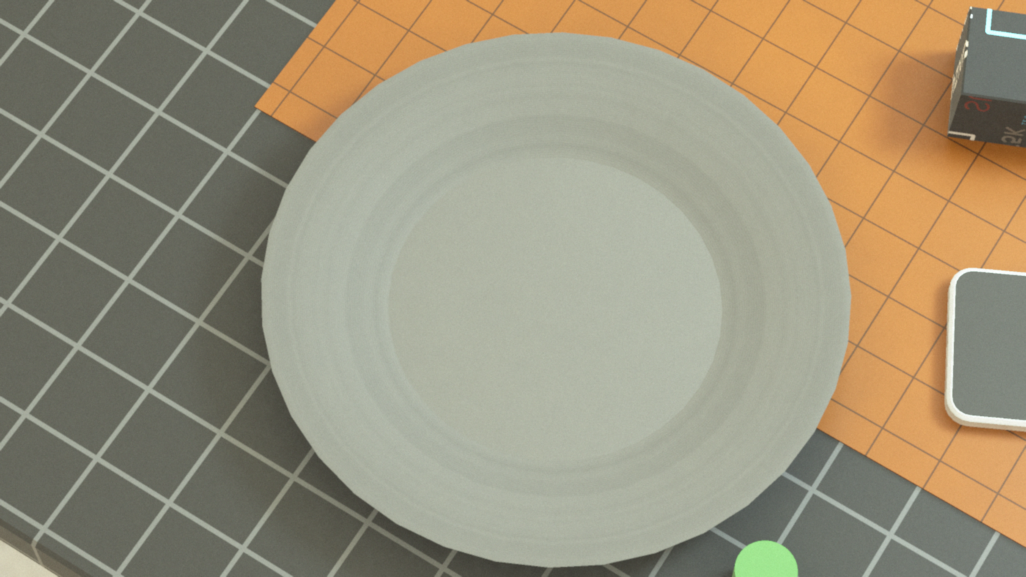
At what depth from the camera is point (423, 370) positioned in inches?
42.92

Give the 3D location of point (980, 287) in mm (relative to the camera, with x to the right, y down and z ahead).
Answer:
(193, 0, 1103)

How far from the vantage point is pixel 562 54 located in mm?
1136

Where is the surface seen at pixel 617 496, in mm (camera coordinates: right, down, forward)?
(41, 82, 1060)

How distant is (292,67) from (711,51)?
18.2cm

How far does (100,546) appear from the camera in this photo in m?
1.06

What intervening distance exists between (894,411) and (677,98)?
0.16m

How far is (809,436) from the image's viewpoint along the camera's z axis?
3.479 ft

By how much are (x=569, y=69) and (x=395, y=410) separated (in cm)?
16.9

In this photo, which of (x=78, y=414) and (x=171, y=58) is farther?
(x=171, y=58)

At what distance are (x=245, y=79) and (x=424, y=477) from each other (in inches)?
8.10

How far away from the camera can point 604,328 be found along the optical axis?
1099mm

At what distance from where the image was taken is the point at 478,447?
1.07 m

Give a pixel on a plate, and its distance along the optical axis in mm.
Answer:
[555,299], 1104 mm

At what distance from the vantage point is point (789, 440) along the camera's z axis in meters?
1.06

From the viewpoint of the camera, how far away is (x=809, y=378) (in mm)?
1074
